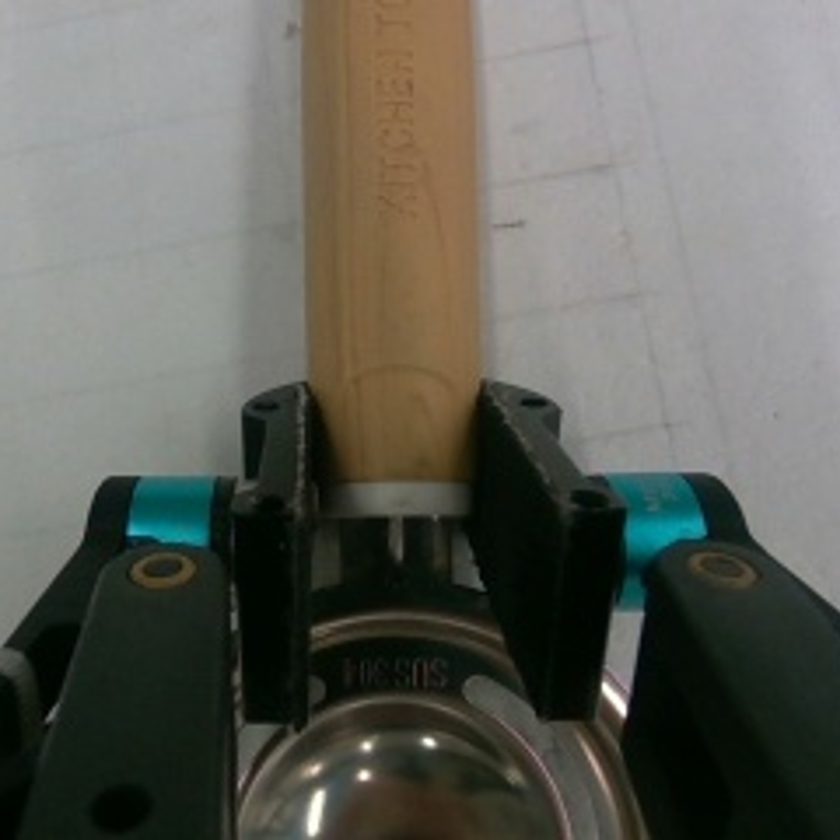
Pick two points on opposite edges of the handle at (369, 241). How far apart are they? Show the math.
True size: about 2.1 cm
Endpoints: (304, 243), (479, 240)
Apparent size = sqrt((479 - 304)^2 + (243 - 240)^2) = 175 px
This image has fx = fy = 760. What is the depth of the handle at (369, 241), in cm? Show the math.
Distance from the camera = focal length * true size / apparent size = 760 * 2.1 / 175 = 9.1 cm
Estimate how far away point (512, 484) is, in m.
0.08
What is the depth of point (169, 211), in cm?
11.4
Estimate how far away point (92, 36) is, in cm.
11.7
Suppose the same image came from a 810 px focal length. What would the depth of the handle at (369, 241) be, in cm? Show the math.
Distance from the camera = focal length * true size / apparent size = 810 * 2.1 / 175 = 9.7 cm
